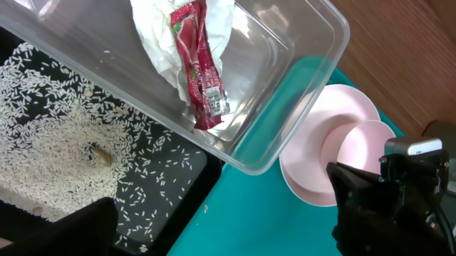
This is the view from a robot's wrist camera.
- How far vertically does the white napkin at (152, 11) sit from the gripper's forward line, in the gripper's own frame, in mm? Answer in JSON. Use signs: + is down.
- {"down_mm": -77}
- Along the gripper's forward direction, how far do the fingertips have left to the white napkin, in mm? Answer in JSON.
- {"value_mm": 196}
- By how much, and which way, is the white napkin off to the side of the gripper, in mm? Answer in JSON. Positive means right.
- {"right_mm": -79}
